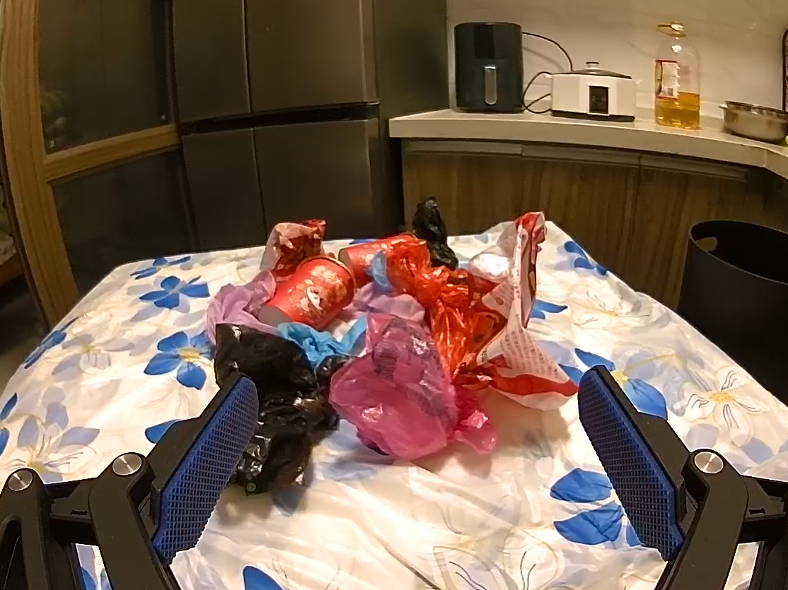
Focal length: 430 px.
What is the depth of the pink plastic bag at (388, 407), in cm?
26.7
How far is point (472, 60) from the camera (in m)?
1.236
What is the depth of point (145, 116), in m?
1.169
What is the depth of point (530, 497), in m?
0.241
